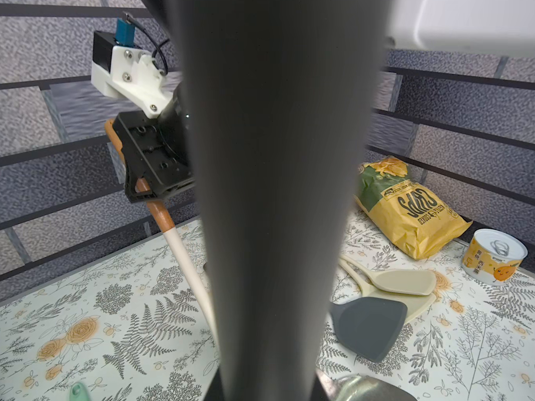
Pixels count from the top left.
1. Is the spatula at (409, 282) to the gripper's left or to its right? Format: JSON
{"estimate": "right"}
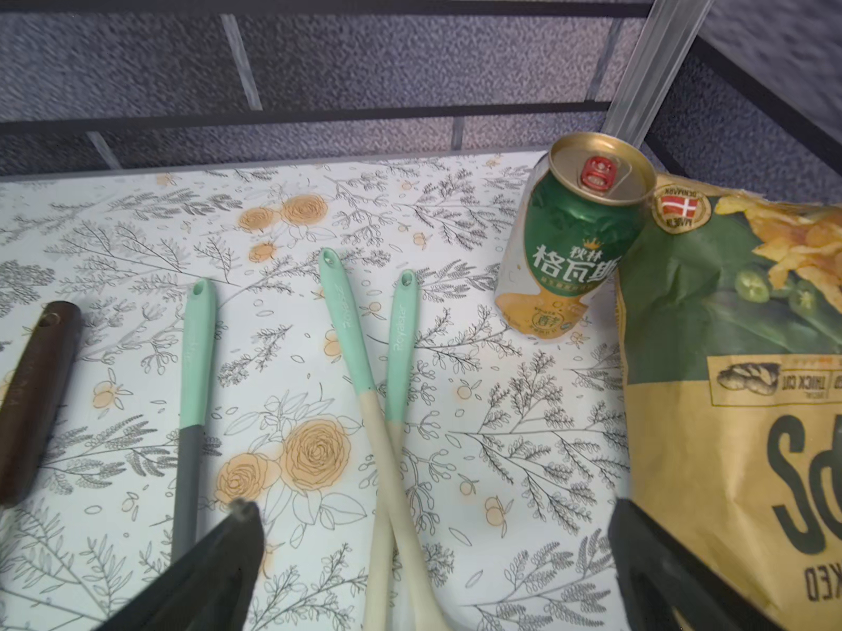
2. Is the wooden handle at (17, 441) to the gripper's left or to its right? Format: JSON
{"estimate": "left"}
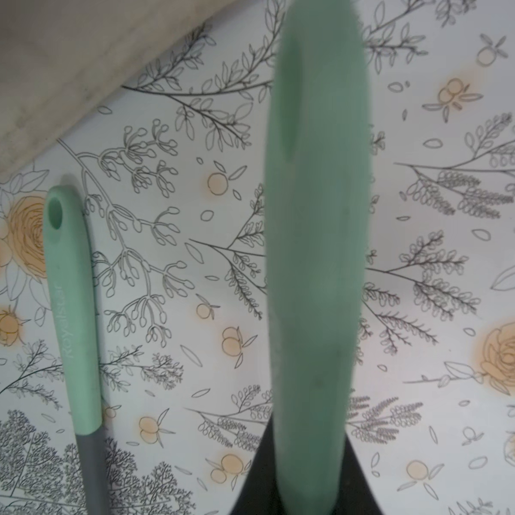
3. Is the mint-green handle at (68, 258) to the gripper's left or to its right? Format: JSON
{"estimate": "left"}
